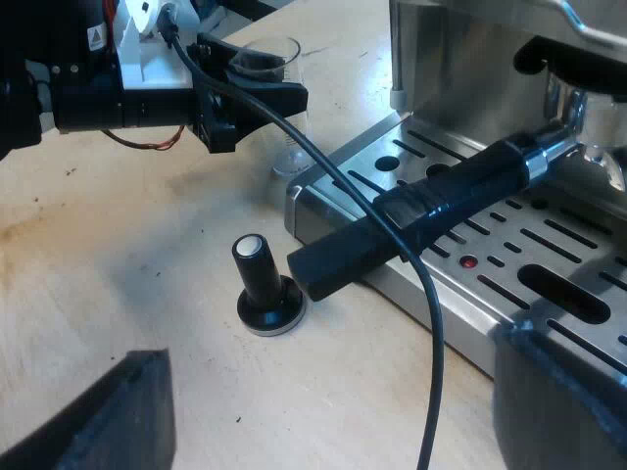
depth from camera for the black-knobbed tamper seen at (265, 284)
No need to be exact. 41 cm
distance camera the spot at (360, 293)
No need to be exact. 44 cm
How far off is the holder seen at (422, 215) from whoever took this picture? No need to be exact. 26 cm
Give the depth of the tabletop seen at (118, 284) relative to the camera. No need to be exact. 49 cm
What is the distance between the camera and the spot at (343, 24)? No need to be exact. 74 cm
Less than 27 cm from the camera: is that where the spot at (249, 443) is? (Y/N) N
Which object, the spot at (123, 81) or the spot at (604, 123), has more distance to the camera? the spot at (123, 81)
